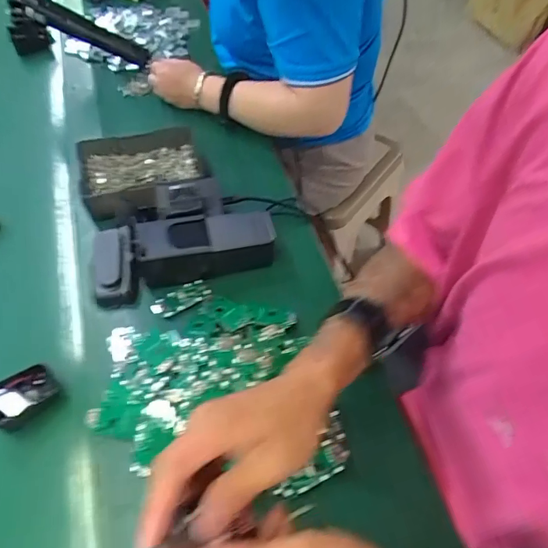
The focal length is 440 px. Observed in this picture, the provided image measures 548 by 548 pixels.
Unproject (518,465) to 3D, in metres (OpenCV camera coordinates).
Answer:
(0.171, 0.134, 0.308)

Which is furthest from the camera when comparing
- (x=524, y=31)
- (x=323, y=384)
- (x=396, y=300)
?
(x=524, y=31)

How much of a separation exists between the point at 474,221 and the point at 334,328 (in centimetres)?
13.8

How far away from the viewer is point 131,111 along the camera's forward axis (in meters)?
0.794

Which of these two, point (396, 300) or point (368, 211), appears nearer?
point (396, 300)

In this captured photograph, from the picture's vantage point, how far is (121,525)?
1.315ft

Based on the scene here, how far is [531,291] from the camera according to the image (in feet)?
0.879

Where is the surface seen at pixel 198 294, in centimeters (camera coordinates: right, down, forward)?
(-8.8, 2.4, 51.6)

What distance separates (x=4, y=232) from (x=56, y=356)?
0.197m

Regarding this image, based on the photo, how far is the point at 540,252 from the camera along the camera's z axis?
0.850ft

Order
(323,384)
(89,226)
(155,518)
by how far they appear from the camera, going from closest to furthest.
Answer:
1. (155,518)
2. (323,384)
3. (89,226)

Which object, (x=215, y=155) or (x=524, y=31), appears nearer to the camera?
(x=215, y=155)

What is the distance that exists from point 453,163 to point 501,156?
0.173 feet

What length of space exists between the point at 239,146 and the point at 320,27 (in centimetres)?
20.5

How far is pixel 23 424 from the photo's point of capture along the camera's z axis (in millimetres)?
441

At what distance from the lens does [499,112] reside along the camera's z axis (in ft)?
1.010

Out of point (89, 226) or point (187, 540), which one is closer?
point (187, 540)

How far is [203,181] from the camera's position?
1.873 feet

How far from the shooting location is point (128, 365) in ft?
1.510

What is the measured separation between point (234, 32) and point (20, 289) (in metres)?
0.516

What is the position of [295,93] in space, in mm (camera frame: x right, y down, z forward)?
(31, -259, 635)

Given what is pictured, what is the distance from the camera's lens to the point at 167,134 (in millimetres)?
655

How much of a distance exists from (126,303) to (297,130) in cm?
35.5
